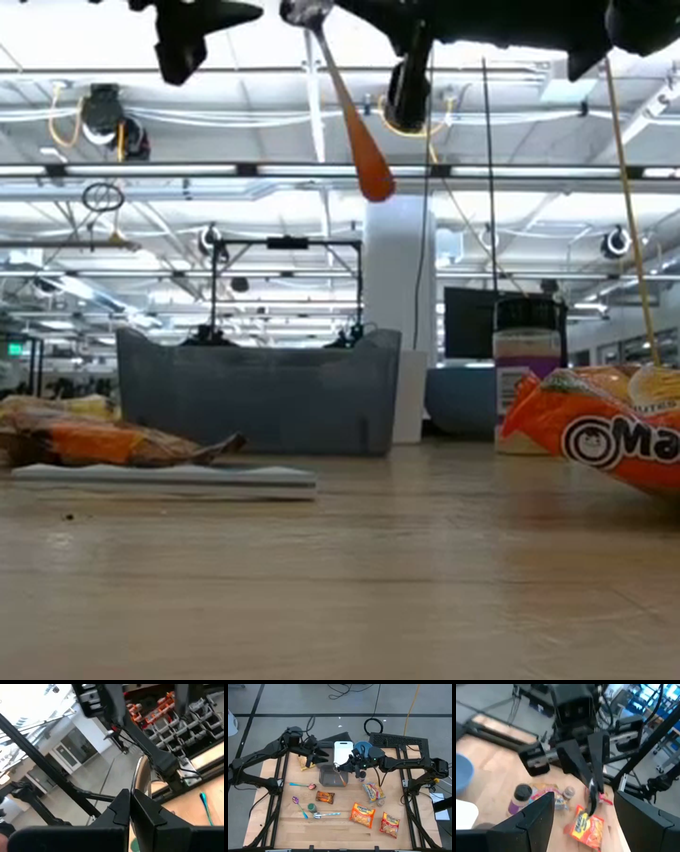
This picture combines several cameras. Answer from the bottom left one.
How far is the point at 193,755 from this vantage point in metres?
2.03

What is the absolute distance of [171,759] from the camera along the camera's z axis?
51.8 centimetres

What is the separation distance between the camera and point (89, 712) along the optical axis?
21.2cm

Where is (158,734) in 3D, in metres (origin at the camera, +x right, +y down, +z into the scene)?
(0.649, -0.467, 2.075)

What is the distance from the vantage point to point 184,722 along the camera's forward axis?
1.96m

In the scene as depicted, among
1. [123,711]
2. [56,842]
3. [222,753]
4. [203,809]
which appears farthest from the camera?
[222,753]

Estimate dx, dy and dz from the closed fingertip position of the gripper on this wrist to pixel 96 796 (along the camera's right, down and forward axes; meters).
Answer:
(-0.076, 0.101, 0.524)

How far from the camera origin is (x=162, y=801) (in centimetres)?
58.1

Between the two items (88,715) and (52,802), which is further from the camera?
(52,802)

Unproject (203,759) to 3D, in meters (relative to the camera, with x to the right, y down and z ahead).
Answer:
(0.376, -0.034, 0.612)

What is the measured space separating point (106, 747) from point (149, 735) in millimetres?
3543

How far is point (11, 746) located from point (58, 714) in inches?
69.28

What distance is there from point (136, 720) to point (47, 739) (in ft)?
13.28

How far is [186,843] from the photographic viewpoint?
0.122 ft

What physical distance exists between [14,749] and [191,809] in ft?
16.87

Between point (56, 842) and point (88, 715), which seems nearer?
point (56, 842)

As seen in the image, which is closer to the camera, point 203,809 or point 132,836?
point 203,809

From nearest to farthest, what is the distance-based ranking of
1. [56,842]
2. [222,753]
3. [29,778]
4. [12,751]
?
1. [56,842]
2. [222,753]
3. [12,751]
4. [29,778]

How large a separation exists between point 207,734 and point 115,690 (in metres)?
2.19

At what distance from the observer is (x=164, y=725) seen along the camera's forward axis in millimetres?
2046

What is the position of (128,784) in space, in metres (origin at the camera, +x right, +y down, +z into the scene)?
(0.312, 0.319, 2.911)

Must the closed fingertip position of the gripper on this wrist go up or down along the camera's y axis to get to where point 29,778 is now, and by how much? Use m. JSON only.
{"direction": "down", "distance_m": 0.307}

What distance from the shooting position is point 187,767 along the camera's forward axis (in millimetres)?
618

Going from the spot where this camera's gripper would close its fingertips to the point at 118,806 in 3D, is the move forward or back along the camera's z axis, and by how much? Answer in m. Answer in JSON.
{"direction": "back", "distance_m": 0.033}

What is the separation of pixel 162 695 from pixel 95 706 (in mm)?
90

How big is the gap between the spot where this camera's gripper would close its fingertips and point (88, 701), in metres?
0.15

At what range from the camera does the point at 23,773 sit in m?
4.88
